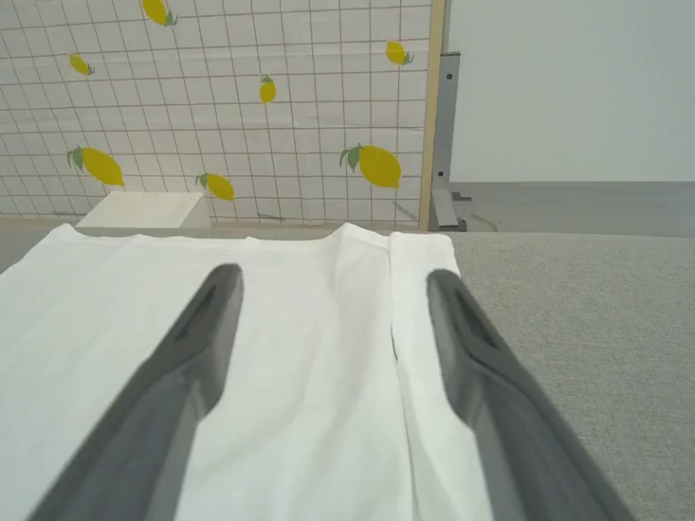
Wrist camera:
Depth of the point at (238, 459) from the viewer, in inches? Roughly 9.6 in from the viewpoint.
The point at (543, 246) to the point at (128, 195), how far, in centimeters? Looks like 88.2 cm.
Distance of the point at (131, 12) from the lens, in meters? 0.778 m from the camera.
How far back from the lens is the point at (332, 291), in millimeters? Depth: 359 mm.
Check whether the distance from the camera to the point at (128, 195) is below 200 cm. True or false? True.
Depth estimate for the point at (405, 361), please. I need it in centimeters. About 29.3 cm from the camera.
